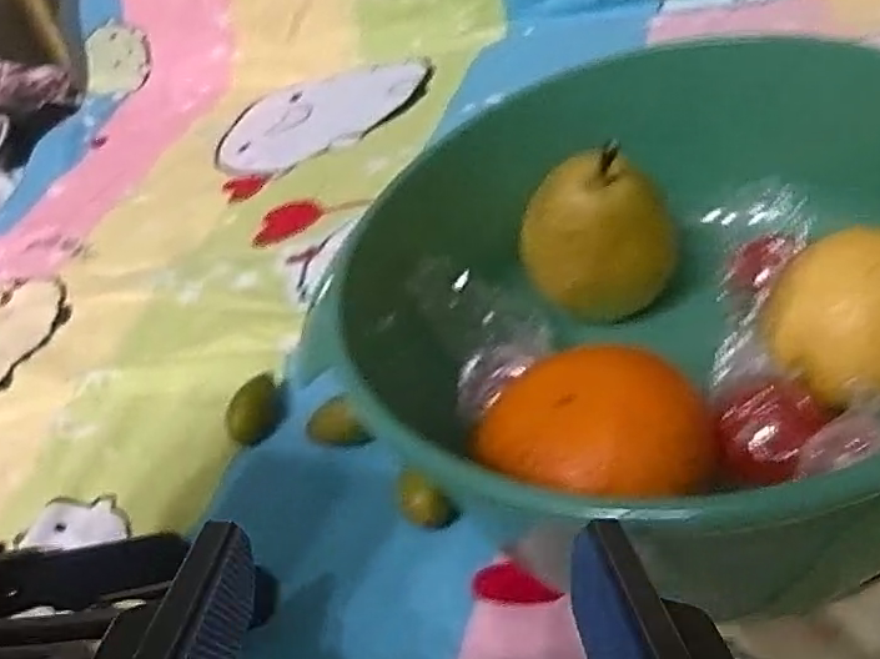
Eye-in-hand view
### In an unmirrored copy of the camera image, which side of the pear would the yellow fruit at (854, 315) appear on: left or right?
right

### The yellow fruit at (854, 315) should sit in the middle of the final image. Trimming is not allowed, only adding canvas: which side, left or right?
right

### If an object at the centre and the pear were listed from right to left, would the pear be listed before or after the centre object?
before

